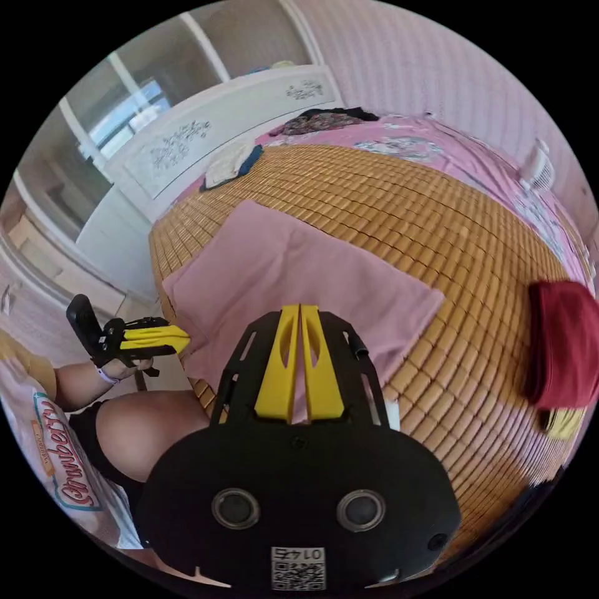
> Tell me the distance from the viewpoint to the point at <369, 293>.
Roughly 19.5 cm.
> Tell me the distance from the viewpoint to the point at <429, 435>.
Roughly 14.7 cm.
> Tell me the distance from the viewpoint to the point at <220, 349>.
Roughly 23.9 cm.
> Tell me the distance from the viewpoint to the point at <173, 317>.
Roughly 34.8 cm.
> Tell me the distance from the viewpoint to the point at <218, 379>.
Roughly 22.0 cm.
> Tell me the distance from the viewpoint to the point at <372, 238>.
Roughly 29.5 cm.
